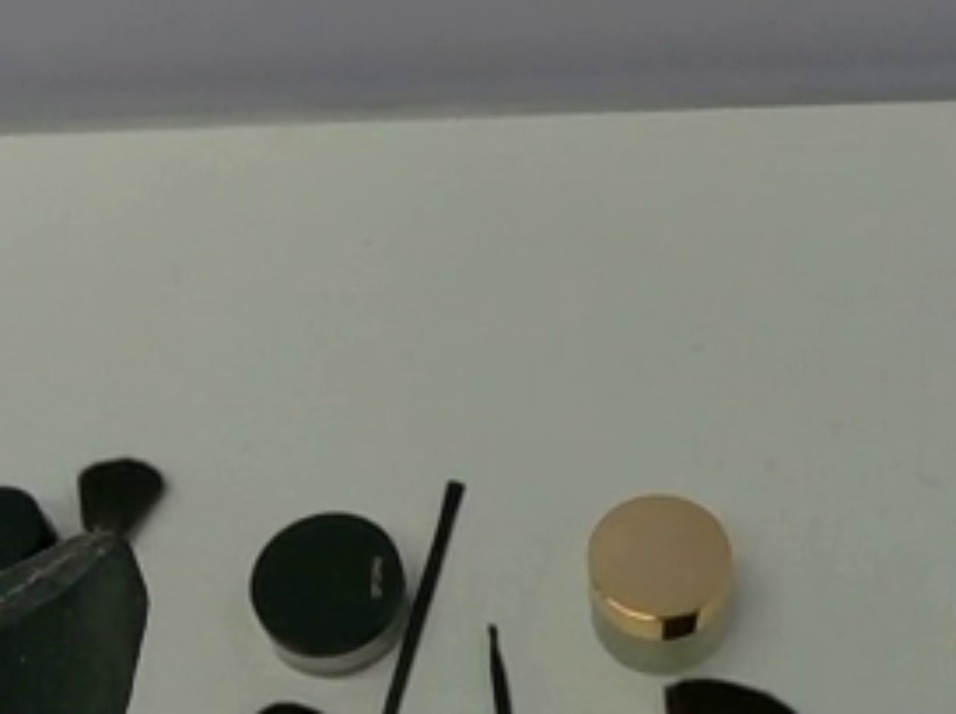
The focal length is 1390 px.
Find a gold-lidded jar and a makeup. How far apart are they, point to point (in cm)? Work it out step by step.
Gold-lidded jar: at (660, 554), depth: about 52.6 cm
Makeup: at (330, 572), depth: about 55.2 cm
Difference in the image plane: about 13.0 cm
Depth difference = 55.2 - 52.6 = 2.6 cm
Straight-line distance = sqrt(difference in the image plane^2 + depth difference^2) = sqrt(13.0^2 + 2.6^2) = 13.3 cm
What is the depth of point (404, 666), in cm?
55.2
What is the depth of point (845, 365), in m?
0.630
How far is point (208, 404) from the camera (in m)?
0.640
